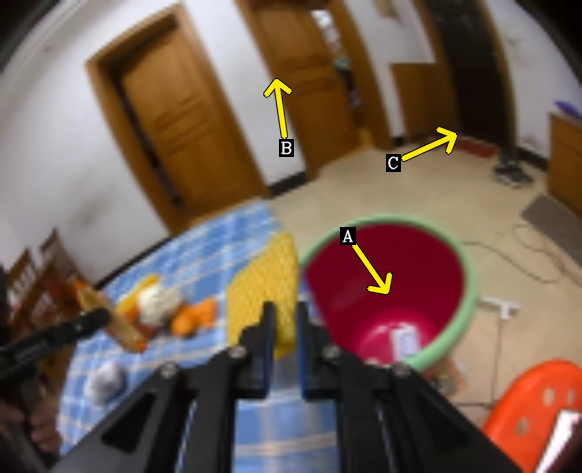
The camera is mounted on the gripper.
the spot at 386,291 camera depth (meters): 0.4
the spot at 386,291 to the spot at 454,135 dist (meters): 2.7
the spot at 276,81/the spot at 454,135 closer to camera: spot at 276,81
